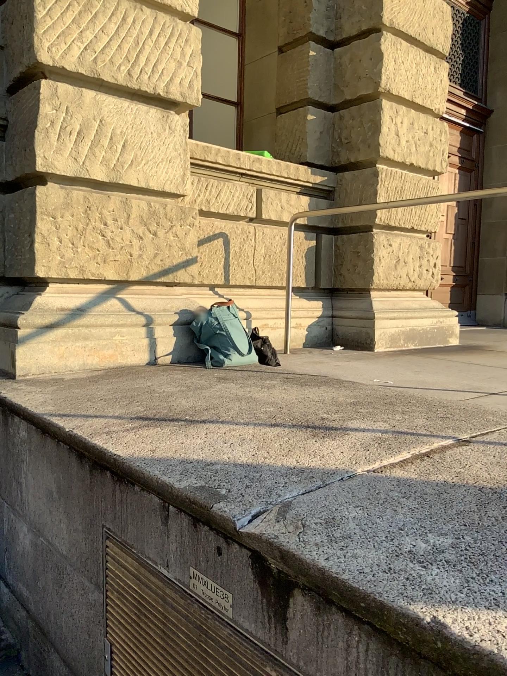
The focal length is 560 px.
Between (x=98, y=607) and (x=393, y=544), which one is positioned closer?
(x=393, y=544)

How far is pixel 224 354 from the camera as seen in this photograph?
3061 mm

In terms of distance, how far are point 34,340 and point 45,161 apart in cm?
87

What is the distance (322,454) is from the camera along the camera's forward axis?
148cm

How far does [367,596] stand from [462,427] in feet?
3.29

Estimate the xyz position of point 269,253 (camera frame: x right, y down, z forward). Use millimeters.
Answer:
(130, -594, 4328)

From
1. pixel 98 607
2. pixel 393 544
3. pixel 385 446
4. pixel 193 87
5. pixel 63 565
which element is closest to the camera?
pixel 393 544

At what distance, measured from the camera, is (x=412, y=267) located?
475cm

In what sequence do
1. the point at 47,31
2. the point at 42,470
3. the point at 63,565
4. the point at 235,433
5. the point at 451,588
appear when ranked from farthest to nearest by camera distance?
the point at 47,31 > the point at 42,470 > the point at 63,565 > the point at 235,433 > the point at 451,588

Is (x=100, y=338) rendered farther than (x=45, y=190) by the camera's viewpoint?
Yes

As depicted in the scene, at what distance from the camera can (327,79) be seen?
4590 mm

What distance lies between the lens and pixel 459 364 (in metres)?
3.42

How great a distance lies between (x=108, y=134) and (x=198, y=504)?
2302 mm

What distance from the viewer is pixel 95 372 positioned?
2693 mm

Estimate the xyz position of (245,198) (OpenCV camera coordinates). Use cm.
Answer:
(-5, -98, 416)

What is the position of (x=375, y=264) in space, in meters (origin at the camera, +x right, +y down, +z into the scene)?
(0.97, -0.53, 4.43)

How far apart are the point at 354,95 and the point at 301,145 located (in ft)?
1.86

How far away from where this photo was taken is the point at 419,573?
89 centimetres

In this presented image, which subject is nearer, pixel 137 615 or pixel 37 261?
pixel 137 615

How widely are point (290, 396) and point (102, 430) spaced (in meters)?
0.76

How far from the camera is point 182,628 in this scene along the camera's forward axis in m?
1.52

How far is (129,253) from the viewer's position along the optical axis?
306 centimetres

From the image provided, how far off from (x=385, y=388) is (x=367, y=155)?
107 inches
